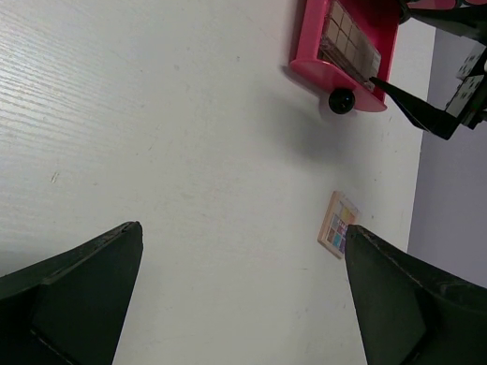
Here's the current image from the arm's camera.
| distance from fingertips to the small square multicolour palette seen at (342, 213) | 362 mm |
